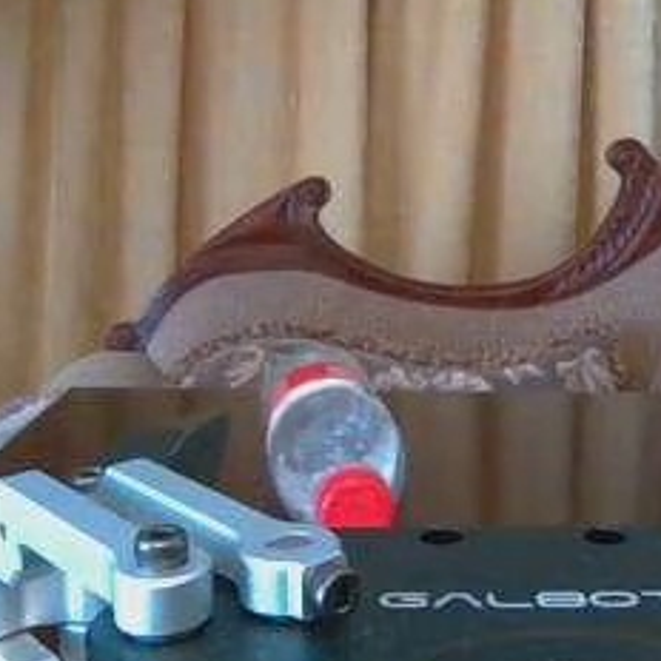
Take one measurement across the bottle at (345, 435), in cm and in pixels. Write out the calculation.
True size ≈ 6.4 cm
Endpoints: (266, 435), (400, 435)
Apparent size = 400 - 266 = 134 px
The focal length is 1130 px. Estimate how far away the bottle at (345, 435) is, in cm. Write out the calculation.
Depth = focal length · true size / apparent size = 1130 · 6.4 / 134 = 54.0 cm
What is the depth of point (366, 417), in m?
0.539
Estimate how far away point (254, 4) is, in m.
2.457
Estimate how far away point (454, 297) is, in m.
1.952
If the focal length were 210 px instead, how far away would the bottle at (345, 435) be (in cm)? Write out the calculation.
Depth = focal length · true size / apparent size = 210 · 6.4 / 134 = 10.0 cm
